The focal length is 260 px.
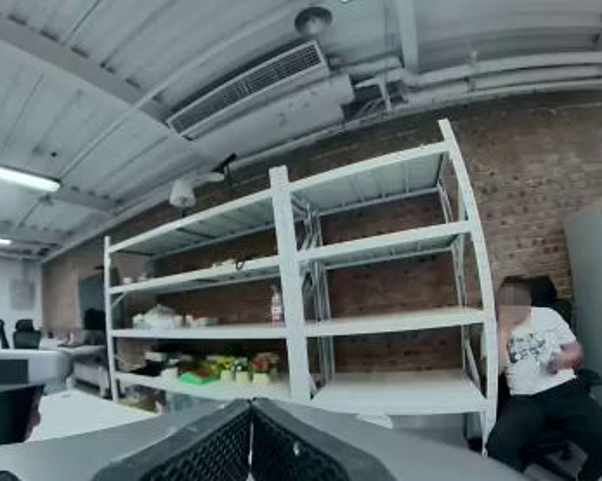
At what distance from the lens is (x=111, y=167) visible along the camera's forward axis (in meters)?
2.655

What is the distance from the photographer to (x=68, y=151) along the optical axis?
82.86 inches

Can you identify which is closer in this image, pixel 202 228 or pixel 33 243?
pixel 202 228

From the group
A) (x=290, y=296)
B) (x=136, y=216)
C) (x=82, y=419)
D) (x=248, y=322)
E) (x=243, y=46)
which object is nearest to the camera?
(x=82, y=419)

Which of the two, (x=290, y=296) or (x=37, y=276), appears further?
(x=37, y=276)

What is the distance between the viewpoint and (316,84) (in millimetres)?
1758

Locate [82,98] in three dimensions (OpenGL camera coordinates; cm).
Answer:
(-173.8, 127.5, -159.4)

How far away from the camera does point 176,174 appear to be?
9.941 ft

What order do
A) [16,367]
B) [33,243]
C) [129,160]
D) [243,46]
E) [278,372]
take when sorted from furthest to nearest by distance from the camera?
[33,243], [129,160], [278,372], [243,46], [16,367]

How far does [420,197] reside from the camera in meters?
1.940

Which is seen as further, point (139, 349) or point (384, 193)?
point (139, 349)

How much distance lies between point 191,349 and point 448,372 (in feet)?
7.454

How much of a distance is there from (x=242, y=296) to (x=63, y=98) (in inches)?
93.94

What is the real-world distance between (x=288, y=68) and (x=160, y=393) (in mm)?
2812

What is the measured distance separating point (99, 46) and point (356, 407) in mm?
2772

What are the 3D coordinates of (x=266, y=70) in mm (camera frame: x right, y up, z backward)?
(-192, 1160, -1635)

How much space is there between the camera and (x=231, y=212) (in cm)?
183.7

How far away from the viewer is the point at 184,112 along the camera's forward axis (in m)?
1.841

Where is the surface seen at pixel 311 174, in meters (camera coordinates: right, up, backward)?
(0.099, 0.581, -2.324)

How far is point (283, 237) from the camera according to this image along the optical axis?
154.2 cm

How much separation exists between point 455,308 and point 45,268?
790.0 cm

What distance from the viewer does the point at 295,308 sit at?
4.709ft

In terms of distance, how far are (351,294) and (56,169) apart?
356.3 cm
